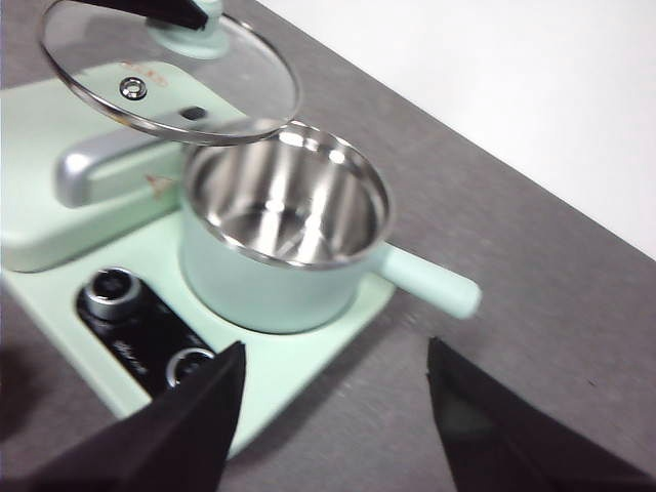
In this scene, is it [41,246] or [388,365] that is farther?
[388,365]

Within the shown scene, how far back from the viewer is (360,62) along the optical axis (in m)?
0.818

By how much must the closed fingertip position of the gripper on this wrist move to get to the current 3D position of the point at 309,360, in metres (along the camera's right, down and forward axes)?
(-0.021, 0.057, 0.224)

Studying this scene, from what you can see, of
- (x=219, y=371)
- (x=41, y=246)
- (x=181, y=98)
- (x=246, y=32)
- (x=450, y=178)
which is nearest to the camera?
(x=219, y=371)

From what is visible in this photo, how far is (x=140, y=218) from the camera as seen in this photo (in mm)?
378

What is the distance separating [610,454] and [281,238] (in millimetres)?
338

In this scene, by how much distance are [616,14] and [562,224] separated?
0.272 m

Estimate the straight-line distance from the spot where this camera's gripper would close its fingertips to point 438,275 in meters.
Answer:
0.239

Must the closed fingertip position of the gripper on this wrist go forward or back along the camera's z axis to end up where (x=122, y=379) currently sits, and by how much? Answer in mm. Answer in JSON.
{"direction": "forward", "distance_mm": 177}

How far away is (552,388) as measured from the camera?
462mm

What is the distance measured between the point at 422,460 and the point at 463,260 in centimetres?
25.0

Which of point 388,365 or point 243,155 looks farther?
point 388,365

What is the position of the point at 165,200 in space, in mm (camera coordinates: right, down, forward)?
(-143, -37, 388)

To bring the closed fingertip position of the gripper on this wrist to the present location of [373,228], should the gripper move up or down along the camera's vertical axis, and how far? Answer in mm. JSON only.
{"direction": "up", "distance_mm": 42}

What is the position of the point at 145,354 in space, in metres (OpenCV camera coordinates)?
(-0.129, 0.074, 0.314)

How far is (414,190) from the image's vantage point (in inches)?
24.44

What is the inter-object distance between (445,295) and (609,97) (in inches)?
17.65

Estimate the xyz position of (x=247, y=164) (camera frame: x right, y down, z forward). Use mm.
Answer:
(-71, -65, 372)

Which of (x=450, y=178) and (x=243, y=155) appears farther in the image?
(x=450, y=178)

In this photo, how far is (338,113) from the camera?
700 millimetres

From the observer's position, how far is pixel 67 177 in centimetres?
32.2

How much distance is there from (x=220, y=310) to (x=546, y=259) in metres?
0.440

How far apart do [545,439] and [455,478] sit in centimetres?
3.5

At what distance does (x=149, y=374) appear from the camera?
306mm

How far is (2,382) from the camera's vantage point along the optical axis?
0.329m

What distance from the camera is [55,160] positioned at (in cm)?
35.6

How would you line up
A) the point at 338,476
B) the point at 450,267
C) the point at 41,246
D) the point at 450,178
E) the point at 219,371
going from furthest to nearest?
the point at 450,178, the point at 450,267, the point at 338,476, the point at 41,246, the point at 219,371
